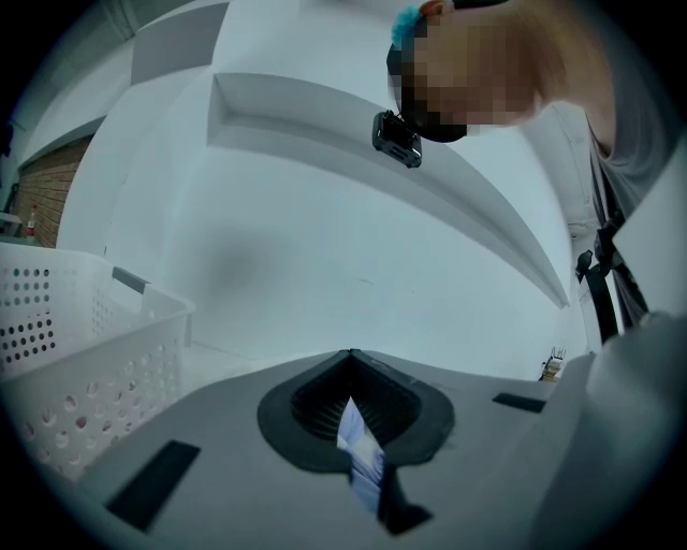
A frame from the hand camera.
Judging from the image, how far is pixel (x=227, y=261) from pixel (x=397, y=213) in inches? 20.2 in
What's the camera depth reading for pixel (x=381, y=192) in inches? 18.6 in
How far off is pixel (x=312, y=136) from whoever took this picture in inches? 16.1 in
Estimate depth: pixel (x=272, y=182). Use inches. 15.2 in
